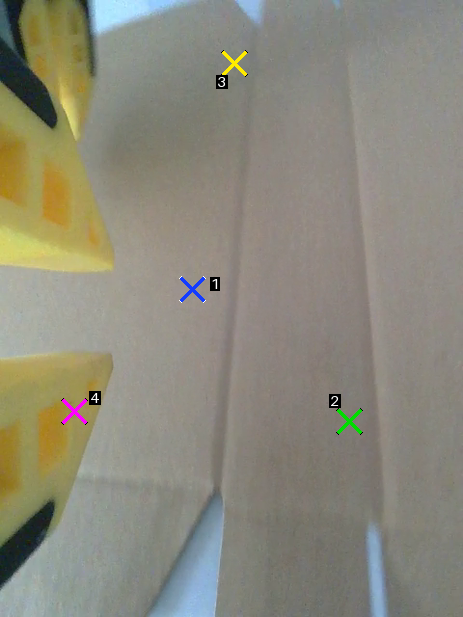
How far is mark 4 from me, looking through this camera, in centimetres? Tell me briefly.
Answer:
About 7.1 cm.
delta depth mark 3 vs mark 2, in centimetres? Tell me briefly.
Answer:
It's 10.5 cm deeper.
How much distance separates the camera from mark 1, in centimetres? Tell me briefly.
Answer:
Roughly 16.9 cm.
